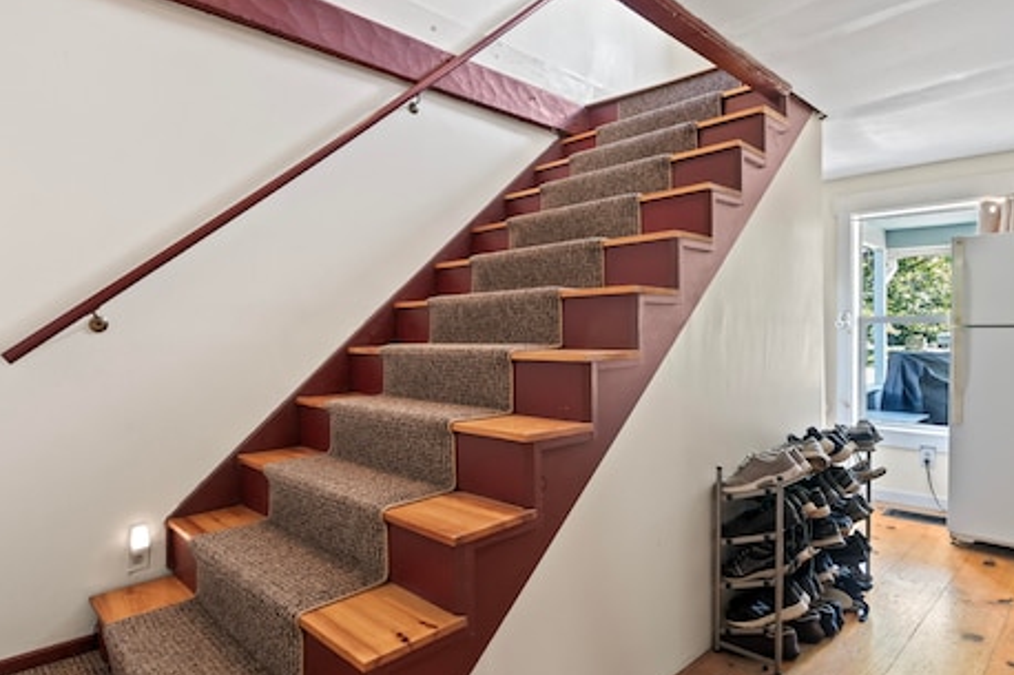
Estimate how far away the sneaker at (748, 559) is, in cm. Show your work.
Edges: (722, 563), (775, 561)
Real span across the line of sight: about 17.9 cm
Span in the image = sqrt((775 - 722)^2 + (563 - 561)^2) = 53 px
Focal length: about 600 px
Depth = focal length * real span / span in the image = 600 * 17.9 / 53 = 202.6 cm
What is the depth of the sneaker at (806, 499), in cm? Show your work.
Edges: (789, 499), (827, 499)
Real span across the line of sight: about 13.3 cm
Span in the image = 827 - 789 = 38 px
Depth = focal length * real span / span in the image = 600 * 13.3 / 38 = 210.0 cm
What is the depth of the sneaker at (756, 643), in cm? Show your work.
Edges: (722, 639), (799, 639)
Real span across the line of sight: about 26.1 cm
Span in the image = 799 - 722 = 77 px
Depth = focal length * real span / span in the image = 600 * 26.1 / 77 = 203.4 cm
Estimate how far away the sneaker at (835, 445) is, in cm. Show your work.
Edges: (813, 427), (844, 462)
Real span across the line of sight: about 18.4 cm
Span in the image = sqrt((844 - 813)^2 + (462 - 427)^2) = 47 px
Depth = focal length * real span / span in the image = 600 * 18.4 / 47 = 234.9 cm
